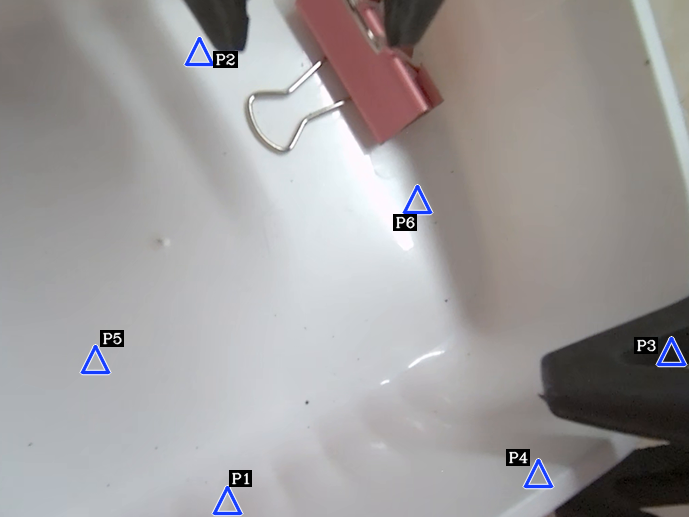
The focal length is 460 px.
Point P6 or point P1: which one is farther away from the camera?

Point P6

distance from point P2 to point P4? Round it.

14 cm

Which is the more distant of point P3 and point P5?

Point P5

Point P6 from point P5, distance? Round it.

11 cm

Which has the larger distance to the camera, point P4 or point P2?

Point P2

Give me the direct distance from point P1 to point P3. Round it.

12 cm

